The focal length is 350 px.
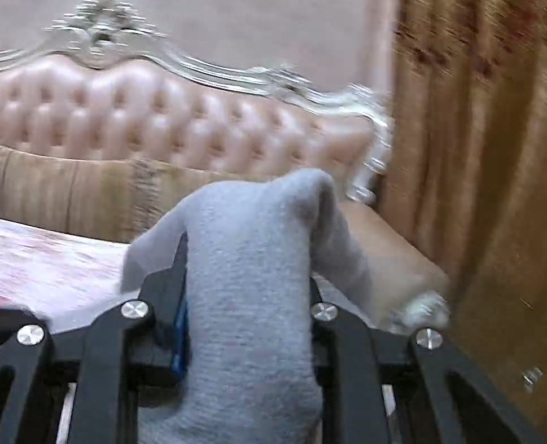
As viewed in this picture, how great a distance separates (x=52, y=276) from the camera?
1.891 ft

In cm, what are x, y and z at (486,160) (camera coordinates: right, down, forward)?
(53.7, -12.5, 74.0)

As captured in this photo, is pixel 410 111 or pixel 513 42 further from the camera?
pixel 410 111

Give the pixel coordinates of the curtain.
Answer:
(537, 144)

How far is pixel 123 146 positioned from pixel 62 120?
235 mm

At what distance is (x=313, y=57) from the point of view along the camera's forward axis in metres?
1.272

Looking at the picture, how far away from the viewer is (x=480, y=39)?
679 millimetres

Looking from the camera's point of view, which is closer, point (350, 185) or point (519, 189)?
point (519, 189)

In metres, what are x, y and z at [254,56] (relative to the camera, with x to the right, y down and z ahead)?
(-0.062, -0.631, 1.219)

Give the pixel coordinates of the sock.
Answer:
[255,313]

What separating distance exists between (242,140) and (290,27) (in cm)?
51.5

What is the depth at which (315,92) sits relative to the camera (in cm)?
129.3

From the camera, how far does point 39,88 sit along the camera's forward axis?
0.923 metres

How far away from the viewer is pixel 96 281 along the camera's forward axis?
1.994 feet

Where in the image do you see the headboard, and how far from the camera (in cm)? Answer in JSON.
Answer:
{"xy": [114, 110], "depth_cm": 99.6}

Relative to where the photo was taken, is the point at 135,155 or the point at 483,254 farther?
the point at 135,155

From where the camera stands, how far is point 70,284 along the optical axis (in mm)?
578

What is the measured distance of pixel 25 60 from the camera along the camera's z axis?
3.099 ft

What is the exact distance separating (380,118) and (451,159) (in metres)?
0.384

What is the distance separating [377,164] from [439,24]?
539 mm
